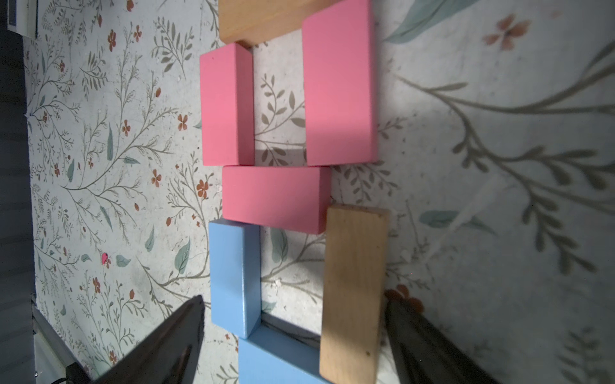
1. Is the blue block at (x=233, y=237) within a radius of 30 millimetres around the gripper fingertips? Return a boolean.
False
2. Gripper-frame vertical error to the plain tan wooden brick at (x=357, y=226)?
36 millimetres up
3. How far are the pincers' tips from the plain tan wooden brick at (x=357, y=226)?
~44 millimetres
